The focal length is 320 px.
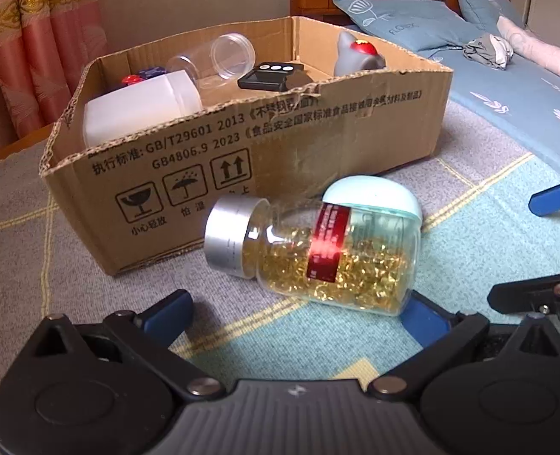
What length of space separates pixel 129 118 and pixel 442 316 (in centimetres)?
20.7

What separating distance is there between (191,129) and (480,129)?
29.6cm

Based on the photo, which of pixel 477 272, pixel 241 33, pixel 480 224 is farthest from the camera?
pixel 241 33

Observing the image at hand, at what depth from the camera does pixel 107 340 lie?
3.15 inches

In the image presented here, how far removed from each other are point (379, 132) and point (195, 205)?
0.119 meters

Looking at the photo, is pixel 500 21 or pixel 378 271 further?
pixel 500 21

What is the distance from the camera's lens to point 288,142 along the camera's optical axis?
0.527 feet

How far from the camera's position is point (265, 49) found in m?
0.355

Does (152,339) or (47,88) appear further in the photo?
(47,88)

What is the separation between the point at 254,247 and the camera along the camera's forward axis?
5.46 inches

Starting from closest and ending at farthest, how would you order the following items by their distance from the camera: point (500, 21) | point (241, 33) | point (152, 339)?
point (152, 339)
point (241, 33)
point (500, 21)

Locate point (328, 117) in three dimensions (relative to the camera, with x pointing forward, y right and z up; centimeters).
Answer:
(16.1, 2.5, 5.8)

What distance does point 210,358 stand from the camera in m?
0.137

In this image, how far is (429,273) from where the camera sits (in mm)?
164

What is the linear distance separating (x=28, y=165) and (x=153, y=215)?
0.769ft

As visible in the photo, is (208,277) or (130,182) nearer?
(130,182)

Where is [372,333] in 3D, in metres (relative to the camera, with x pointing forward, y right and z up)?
(0.143, 0.044, -0.051)

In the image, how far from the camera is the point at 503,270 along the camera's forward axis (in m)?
0.160

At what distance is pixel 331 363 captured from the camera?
134mm

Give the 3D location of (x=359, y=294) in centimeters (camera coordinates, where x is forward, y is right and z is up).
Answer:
(12.9, 3.3, -2.8)

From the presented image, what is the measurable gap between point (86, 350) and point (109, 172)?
83 mm

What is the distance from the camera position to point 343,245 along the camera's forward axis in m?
0.126

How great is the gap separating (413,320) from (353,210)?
0.055m
